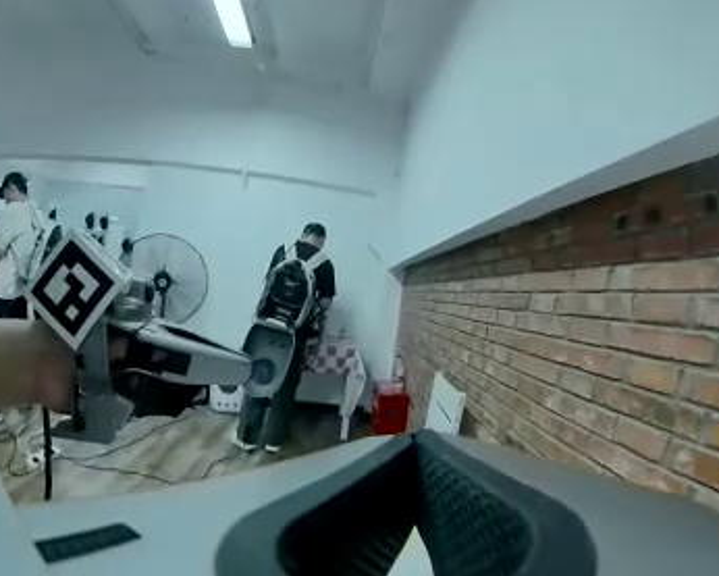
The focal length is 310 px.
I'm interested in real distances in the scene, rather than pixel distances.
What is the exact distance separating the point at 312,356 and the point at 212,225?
1575 millimetres

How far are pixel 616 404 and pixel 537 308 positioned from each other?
0.361 meters

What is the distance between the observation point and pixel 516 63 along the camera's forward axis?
0.738 metres

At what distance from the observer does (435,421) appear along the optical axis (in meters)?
1.270

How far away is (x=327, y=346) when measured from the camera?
2.405 m

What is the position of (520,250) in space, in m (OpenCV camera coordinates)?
(0.503, -0.120, 0.899)

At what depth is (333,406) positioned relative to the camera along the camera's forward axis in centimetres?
279.1

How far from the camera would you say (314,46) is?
2.463 m

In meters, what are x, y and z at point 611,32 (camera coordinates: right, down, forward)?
(0.429, -0.472, 0.353)

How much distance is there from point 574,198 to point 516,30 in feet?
2.146

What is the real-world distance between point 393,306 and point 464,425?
176.7cm

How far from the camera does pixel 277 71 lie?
2.891 metres

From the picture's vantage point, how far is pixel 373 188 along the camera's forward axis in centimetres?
293.0

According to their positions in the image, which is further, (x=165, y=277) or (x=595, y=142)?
(x=165, y=277)

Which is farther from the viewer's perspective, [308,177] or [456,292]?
[308,177]

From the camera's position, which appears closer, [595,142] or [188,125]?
[595,142]

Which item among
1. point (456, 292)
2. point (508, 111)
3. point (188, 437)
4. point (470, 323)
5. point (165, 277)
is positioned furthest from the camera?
point (165, 277)

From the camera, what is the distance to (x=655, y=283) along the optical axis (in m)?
0.399

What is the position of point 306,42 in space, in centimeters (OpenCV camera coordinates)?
(-55.4, -216.9, 242.6)

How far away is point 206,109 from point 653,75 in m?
3.633

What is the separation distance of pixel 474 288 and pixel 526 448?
0.684 m

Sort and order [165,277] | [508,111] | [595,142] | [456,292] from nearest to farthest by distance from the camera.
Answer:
[595,142] < [508,111] < [456,292] < [165,277]

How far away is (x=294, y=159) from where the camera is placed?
292.3 centimetres
